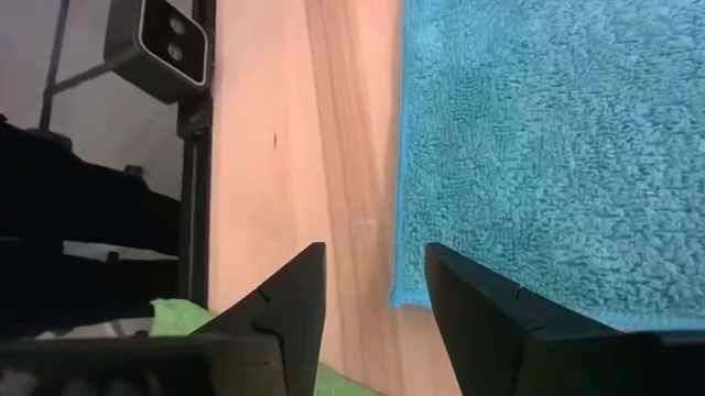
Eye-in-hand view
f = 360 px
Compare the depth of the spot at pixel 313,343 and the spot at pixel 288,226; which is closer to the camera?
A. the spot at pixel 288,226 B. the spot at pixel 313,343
B
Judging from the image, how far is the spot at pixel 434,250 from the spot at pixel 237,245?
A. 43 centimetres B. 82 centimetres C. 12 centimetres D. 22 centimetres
C
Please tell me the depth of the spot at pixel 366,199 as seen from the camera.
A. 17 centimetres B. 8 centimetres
A
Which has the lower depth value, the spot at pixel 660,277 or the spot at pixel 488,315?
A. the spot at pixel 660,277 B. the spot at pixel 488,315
B
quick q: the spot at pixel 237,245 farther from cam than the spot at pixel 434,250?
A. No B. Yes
B
